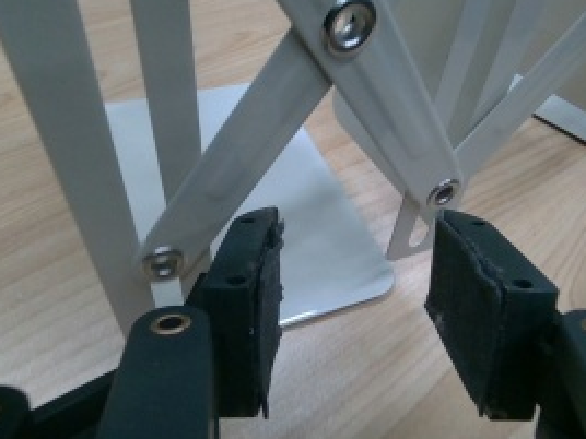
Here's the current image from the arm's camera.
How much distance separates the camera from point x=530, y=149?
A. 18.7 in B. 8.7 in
B
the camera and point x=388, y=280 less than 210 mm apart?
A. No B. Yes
B
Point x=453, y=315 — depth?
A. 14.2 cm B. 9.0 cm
B
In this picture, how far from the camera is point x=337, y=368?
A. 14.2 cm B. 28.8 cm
A
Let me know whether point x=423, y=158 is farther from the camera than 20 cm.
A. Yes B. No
B
